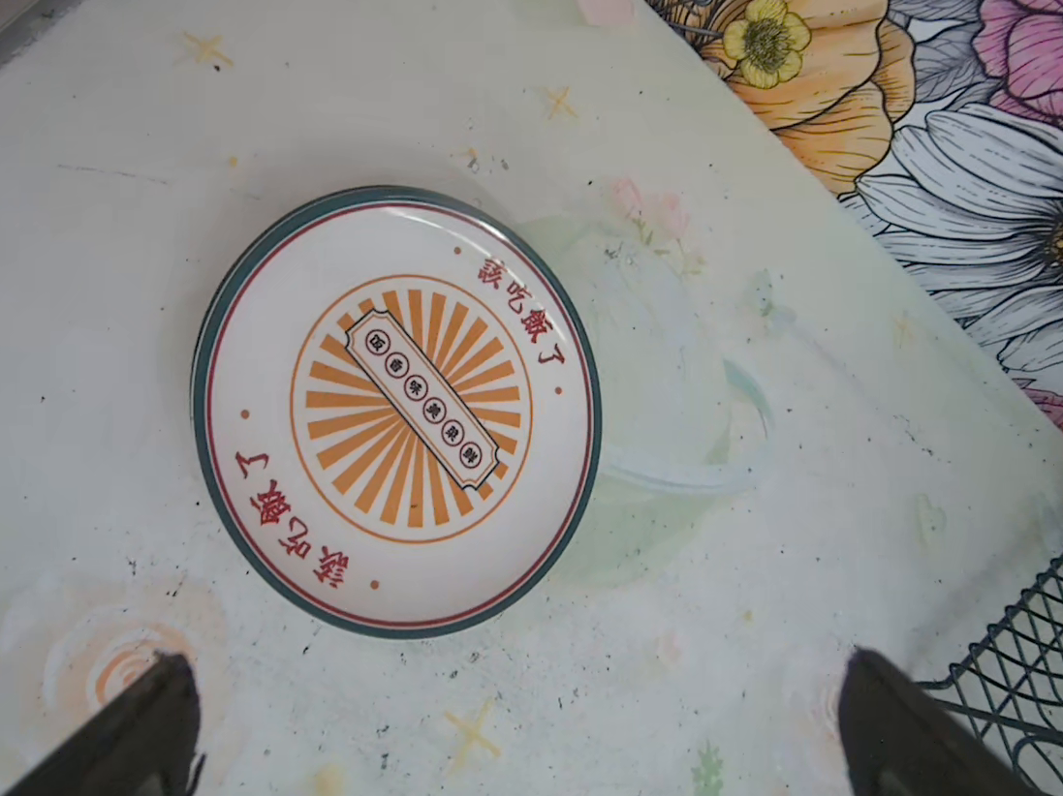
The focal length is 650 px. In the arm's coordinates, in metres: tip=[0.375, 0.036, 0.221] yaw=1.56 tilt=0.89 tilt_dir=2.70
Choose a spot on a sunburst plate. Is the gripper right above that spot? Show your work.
Sunburst plate: pixel (397, 409)
Where the gripper would land: (303, 614)
Error right in the image: about 0.036 m
Error up in the image: about 0.076 m
Image right, in the arm's axes = (cos(yaw), sin(yaw)) = (cos(1.56), sin(1.56)) = (0.011, 1.000)
Image up, in the arm's axes = (-sin(yaw), cos(yaw)) = (-1.000, 0.011)
Move = error right * image right + error up * image up = 0.036 * (0.011, 1.000) + 0.076 * (-1.000, 0.011) = (-0.076, 0.037) m
New position = tip + move = (0.375, 0.036) + (-0.076, 0.037) = (0.299, 0.073) m
Length of the move = sqrt((-0.076)^2 + 0.037^2) = 0.085 m
Lined up (within 0.02 m)? 0.085 >= 0.02, so no
